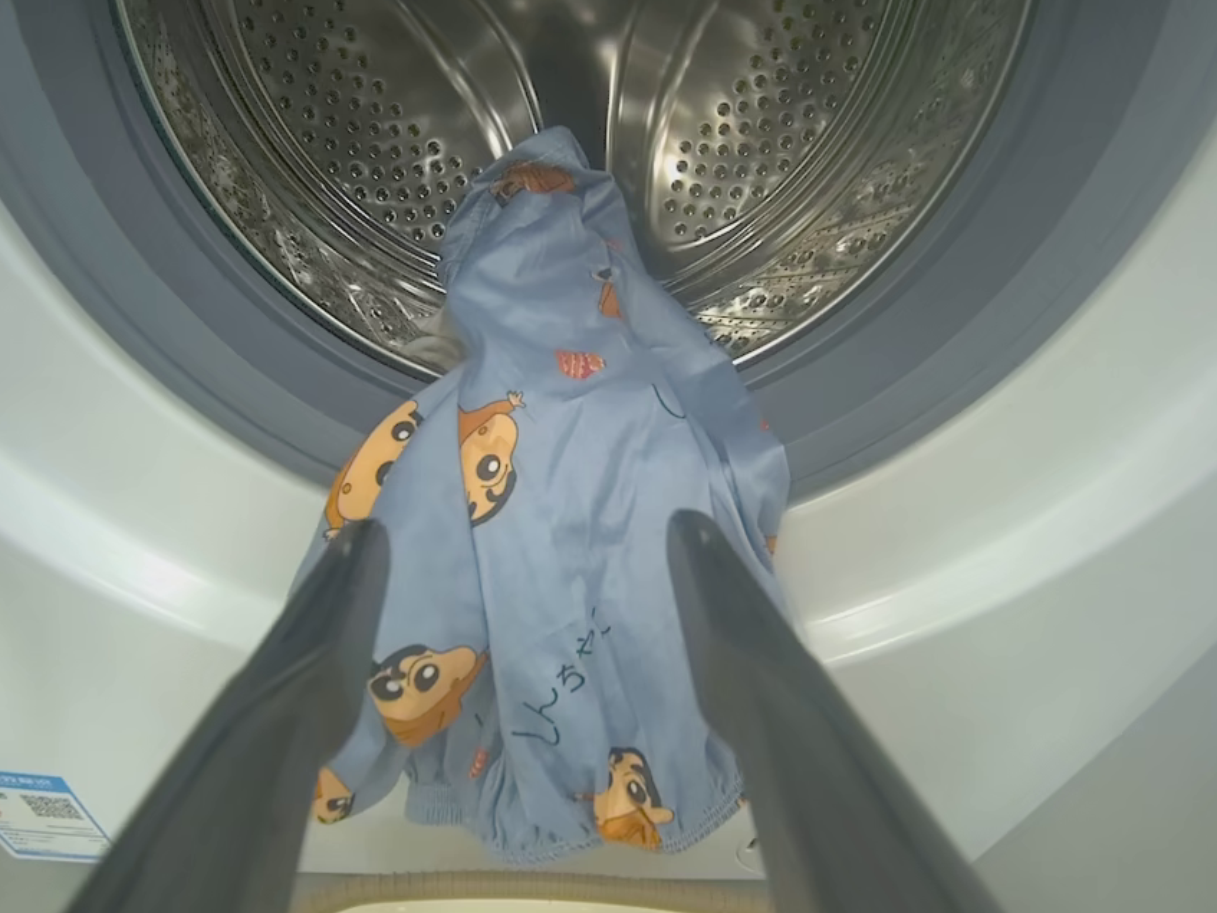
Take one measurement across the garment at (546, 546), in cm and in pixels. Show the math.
Physical size ≈ 27.4 cm
Opposite edges: (492, 849), (613, 182)
Apparent size = √((613 − 492)² + (849 − 182)²) = 678 px
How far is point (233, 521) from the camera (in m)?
0.247
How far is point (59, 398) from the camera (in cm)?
21.4
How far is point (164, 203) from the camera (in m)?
0.215
